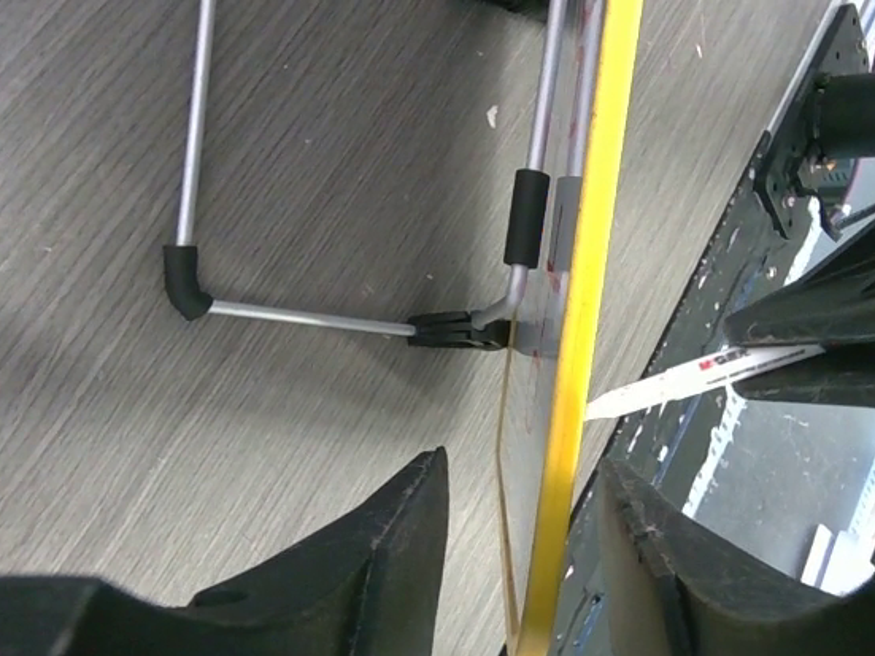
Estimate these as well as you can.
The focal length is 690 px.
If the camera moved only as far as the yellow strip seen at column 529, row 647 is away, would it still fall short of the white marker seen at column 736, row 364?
Yes.
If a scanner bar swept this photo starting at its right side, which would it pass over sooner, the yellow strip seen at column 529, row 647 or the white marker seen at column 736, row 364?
The white marker.
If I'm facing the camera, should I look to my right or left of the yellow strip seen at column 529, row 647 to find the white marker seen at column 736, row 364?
Left.
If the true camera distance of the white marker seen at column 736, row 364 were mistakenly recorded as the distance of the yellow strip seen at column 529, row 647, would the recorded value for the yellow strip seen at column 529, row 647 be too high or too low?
Too high.
